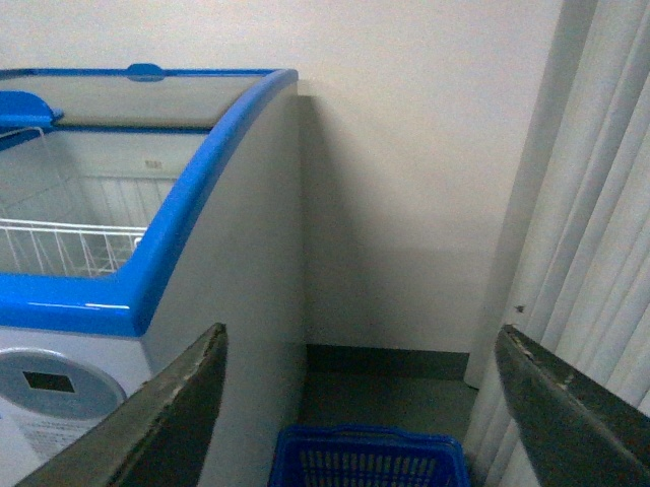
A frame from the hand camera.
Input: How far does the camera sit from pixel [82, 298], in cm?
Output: 25.2
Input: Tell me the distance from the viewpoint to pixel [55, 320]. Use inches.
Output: 10.0
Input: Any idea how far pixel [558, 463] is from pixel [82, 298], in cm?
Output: 26.3
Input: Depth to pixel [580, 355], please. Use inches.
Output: 19.8
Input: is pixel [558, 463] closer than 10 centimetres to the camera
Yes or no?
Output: Yes
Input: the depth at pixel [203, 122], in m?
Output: 0.463
